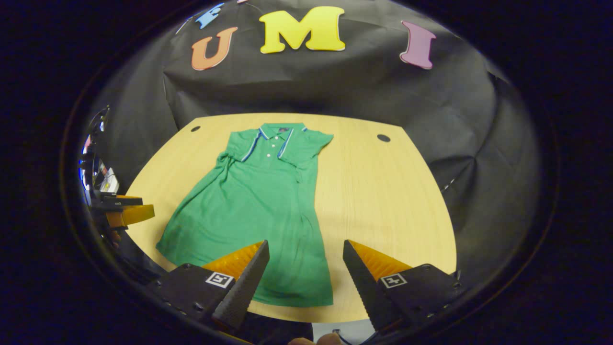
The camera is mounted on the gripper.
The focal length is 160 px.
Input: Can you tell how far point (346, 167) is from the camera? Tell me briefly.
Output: Depth: 40.5 cm.
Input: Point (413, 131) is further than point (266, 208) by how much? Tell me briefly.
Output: 26.2 cm farther.
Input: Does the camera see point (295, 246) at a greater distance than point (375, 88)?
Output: no
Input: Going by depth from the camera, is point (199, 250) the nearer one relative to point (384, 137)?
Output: yes
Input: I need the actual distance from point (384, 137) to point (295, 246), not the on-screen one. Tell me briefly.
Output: approx 53.2 cm
